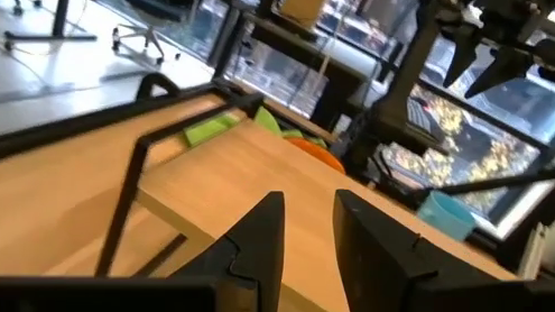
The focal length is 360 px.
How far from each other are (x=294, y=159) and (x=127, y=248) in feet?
0.641

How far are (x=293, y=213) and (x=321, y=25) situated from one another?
1.209 meters

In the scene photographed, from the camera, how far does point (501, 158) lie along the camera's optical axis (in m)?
3.089

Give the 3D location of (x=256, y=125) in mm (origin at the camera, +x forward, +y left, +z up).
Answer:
(406, 24, 35)

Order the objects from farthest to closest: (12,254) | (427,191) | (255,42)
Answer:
(255,42), (427,191), (12,254)

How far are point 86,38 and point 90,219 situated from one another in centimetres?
290.7

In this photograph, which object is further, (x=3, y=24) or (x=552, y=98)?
(x=552, y=98)

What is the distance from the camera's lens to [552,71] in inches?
17.65

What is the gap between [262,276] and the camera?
6.1 cm

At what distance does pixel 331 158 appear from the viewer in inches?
22.08

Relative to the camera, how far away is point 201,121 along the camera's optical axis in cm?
27.9

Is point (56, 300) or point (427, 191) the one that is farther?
point (427, 191)

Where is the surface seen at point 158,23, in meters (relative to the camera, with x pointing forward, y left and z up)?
(3.109, 1.038, 1.159)

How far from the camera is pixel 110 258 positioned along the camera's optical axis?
0.255 meters

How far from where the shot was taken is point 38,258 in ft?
1.075

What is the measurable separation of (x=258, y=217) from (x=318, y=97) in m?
1.140

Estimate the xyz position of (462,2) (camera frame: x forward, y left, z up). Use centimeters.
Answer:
(66.6, -34.6, 28.7)

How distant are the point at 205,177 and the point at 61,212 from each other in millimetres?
206

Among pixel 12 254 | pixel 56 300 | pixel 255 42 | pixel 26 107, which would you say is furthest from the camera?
pixel 26 107

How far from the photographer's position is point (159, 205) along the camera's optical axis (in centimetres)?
23.2

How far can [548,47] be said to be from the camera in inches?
17.41

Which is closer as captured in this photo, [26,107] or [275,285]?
[275,285]

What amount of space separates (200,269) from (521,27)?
0.548 m
